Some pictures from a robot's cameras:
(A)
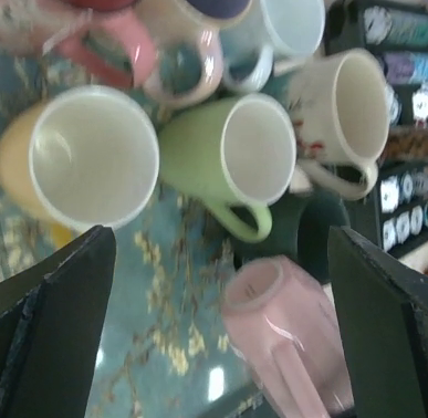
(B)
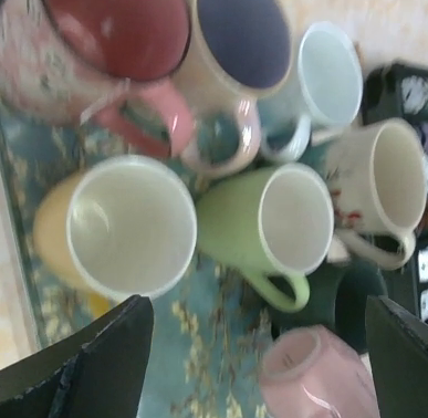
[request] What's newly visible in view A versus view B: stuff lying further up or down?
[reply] Down
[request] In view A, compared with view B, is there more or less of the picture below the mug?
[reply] More
